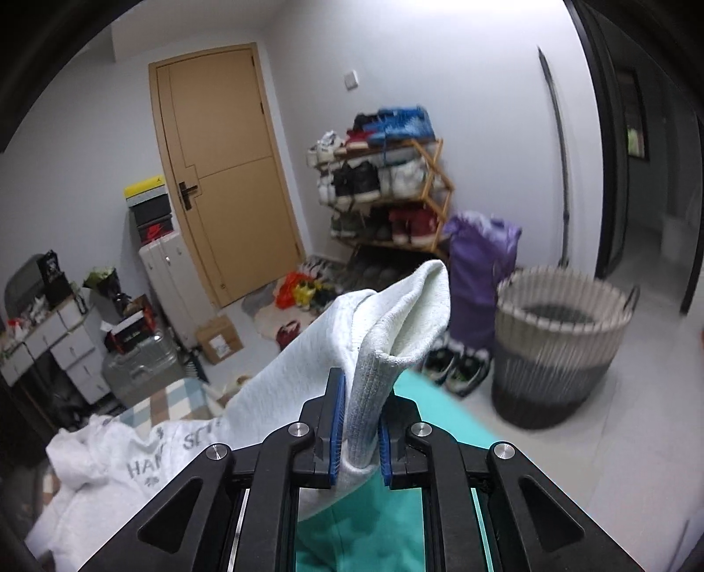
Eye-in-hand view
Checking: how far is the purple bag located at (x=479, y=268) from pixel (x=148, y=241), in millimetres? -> 1614 mm.
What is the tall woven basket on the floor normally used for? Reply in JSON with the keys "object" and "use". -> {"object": "woven basket", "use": "holding laundry"}
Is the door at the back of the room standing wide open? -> No, that door is closed.
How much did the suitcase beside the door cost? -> The photo can't show its price.
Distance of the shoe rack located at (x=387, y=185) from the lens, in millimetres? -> 980 mm.
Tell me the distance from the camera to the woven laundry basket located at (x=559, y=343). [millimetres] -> 494 mm.
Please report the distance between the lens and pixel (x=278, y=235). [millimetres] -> 2071 mm.
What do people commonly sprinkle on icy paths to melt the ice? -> Salt
